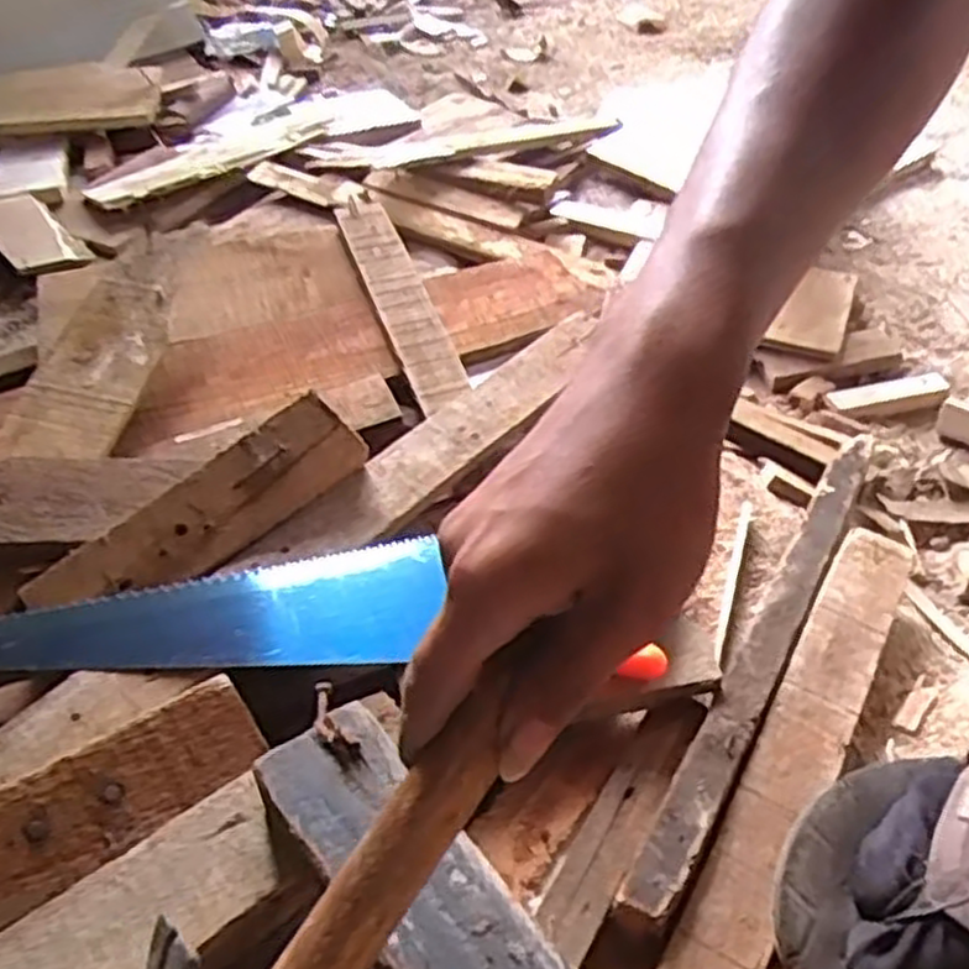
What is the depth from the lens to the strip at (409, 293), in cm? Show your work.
Edges: (354, 197), (447, 402)
Real size across the line of sight ≈ 19.7 cm
Size in pixels = sqrt((447 - 354)^2 + (402 - 197)^2) = 225 px
Focal length ≈ 920 px
Distance = focal length * real size / size in pixels = 920 * 19.7 / 225 = 80.6 cm
